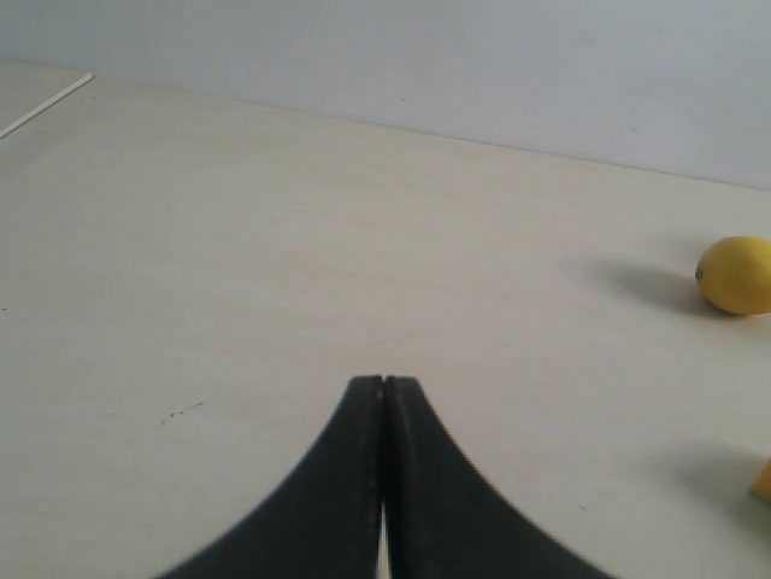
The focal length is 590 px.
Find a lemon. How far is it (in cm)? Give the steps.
Position in the image: (735, 268)
Edges: (733, 237), (733, 313)
Apparent size = 313 - 237 = 76 px
Real size: about 5.7 cm
Depth = focal length * real size / apparent size = 590 * 5.7 / 76 = 44.2 cm
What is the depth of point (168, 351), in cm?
35.5
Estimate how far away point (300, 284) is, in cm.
42.3
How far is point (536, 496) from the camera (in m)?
0.309
